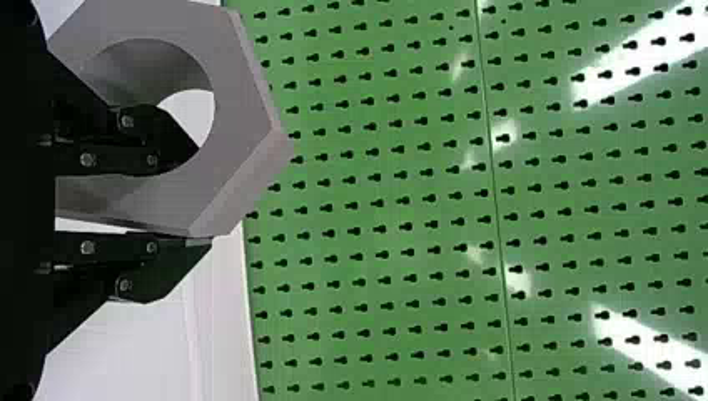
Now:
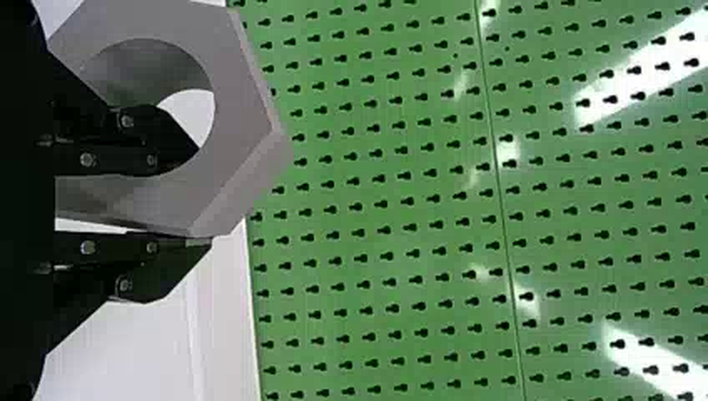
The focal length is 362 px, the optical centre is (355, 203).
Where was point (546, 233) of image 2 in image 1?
[537, 207]
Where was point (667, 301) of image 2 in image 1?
[651, 274]
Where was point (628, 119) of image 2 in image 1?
[622, 94]
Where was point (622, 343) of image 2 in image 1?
[606, 314]
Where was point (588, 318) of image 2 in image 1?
[575, 290]
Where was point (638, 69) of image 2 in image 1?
[634, 44]
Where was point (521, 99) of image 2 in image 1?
[516, 73]
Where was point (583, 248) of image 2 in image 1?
[573, 222]
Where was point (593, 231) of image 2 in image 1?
[583, 205]
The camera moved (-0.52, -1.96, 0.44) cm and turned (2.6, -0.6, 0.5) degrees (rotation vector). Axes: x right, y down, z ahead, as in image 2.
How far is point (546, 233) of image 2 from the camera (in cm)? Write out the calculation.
In image 1: (537, 207)
Lens distortion: small
Without the rotation = (537, 207) rotated by (-2.6, 0.6, -0.5) degrees = (542, 222)
Disparity in y = 222 - 233 = -11 px
Pixels from centre = 222 - 203 = 19 px
Depth = (focal length × move down - pixels from centre × move ahead) / disparity = (362 × (-1.96) - 19 × 0.44) / (-11) = (-709.52 - 8.36) / (-11) = -717.88 / (-11) = 65.3 cm
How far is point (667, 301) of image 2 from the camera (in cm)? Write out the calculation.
In image 1: (651, 274)
Lens distortion: small
Without the rotation = (651, 274) rotated by (-2.6, 0.6, -0.5) degrees = (661, 289)
Disparity in y = 289 - 301 = -12 px
Pixels from centre = 289 - 203 = 86 px
Depth = (focal length × move down - pixels from centre × move ahead) / disparity = (362 × (-1.96) - 86 × 0.44) / (-12) = (-709.52 - 37.84) / (-12) = -747.36 / (-12) = 62.3 cm
